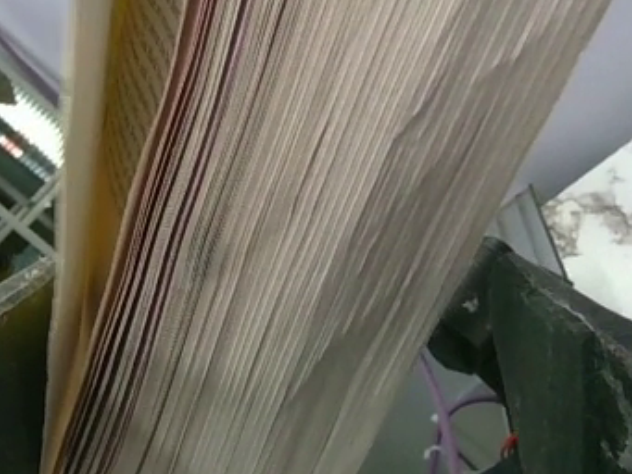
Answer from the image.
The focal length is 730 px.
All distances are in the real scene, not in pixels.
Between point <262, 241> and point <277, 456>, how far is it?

3.9 centimetres

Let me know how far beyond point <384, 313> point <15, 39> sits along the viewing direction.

65.2 centimetres

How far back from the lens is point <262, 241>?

10.1 centimetres

